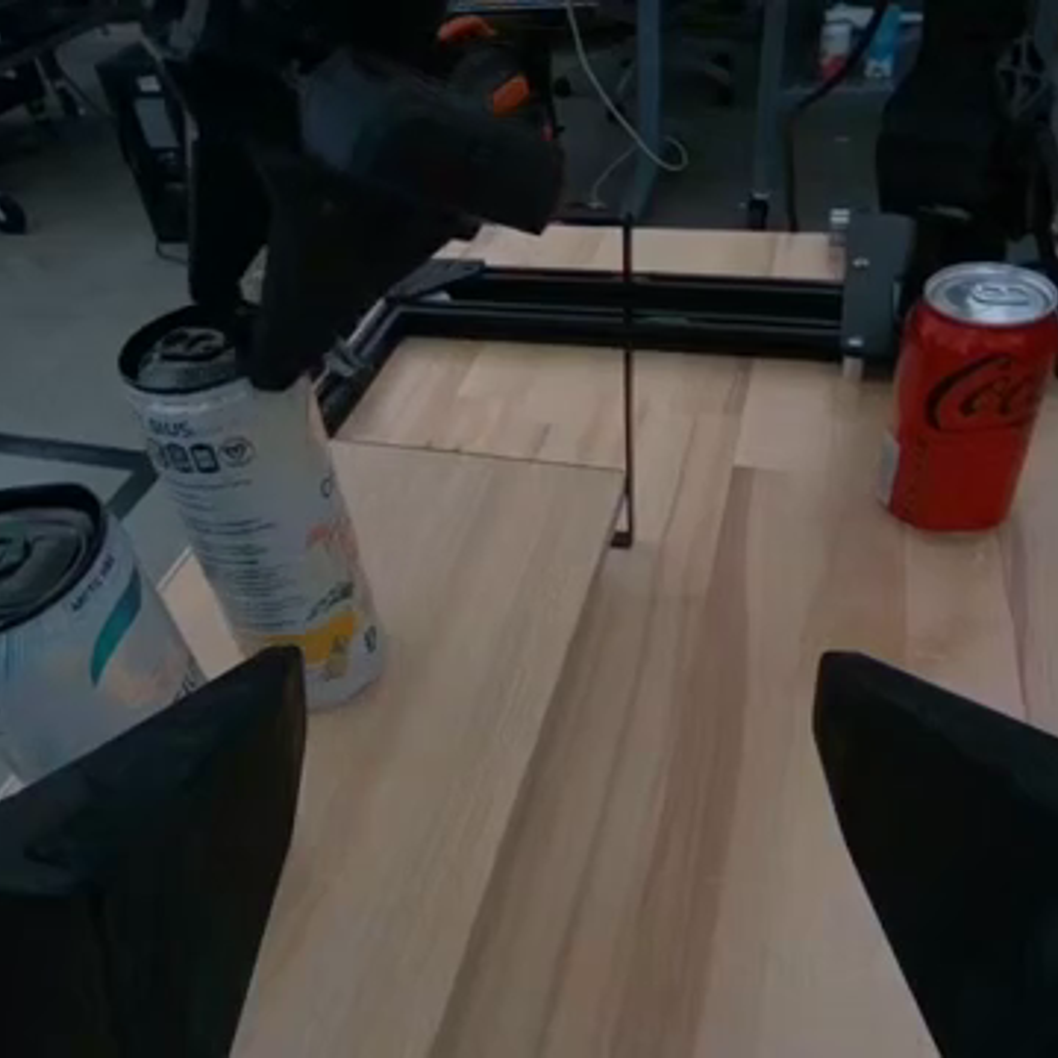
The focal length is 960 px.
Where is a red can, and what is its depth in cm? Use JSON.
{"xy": [980, 348], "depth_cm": 40.7}
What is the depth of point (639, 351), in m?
0.645
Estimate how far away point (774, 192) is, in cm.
286.2
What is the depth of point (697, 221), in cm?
284.6
